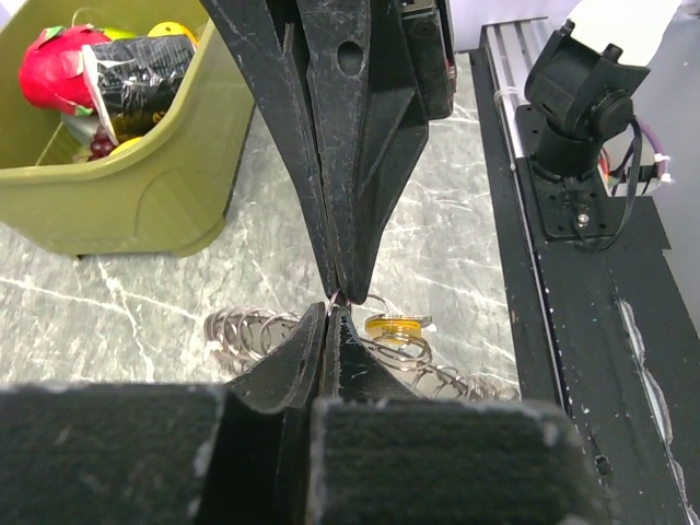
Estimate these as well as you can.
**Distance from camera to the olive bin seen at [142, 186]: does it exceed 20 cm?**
Yes

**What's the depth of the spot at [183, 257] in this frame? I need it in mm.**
494 mm or so.

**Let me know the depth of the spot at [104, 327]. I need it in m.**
Close to 0.461 m.

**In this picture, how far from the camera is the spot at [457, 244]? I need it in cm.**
The camera is 45.1 cm from the spot at [457, 244].

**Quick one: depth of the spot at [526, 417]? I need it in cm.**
About 3.2 cm.

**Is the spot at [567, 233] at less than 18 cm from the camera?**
No

